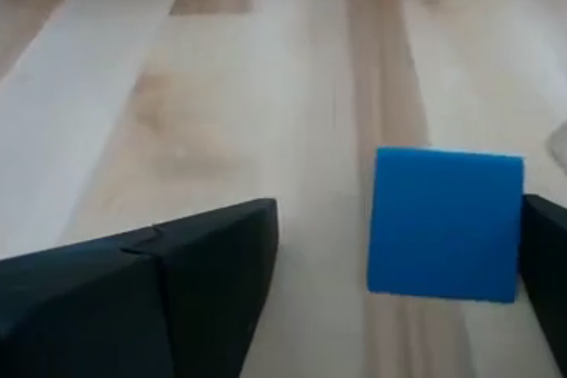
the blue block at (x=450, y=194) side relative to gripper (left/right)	right
